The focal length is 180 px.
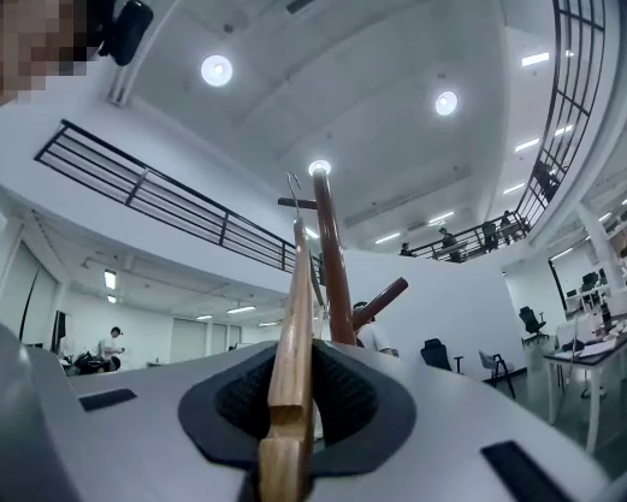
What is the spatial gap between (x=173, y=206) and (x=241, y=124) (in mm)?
2783

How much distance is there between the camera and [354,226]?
24.906ft

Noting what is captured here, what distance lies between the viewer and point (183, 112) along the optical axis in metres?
2.977

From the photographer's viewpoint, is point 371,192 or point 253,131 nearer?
point 253,131

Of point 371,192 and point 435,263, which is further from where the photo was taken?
point 371,192

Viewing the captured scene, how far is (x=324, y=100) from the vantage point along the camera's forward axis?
11.624 ft

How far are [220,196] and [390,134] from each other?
15.197 feet

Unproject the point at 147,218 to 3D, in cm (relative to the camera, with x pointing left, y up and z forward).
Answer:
(224.9, 44.3, 189.7)

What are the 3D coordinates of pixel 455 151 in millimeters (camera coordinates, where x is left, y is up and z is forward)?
(-4365, 3004, 4377)

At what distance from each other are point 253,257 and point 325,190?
355.4 cm

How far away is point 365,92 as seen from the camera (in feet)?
11.068

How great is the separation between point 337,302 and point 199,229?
3.254m

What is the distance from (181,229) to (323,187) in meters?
2.902

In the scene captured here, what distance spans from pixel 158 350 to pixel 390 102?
10.650 metres

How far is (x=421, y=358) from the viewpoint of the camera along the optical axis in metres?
3.206

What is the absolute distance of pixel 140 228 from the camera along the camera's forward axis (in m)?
1.794

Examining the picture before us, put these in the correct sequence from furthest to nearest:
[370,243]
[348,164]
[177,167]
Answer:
[370,243]
[348,164]
[177,167]

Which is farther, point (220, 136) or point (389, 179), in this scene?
point (389, 179)

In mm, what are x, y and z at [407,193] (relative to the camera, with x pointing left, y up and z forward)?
(-3463, 2104, 6165)

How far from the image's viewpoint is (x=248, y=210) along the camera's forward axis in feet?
13.830

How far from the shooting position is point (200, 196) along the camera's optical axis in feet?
9.327

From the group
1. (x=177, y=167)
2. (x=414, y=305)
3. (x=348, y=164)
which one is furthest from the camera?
(x=348, y=164)

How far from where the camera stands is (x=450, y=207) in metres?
6.520
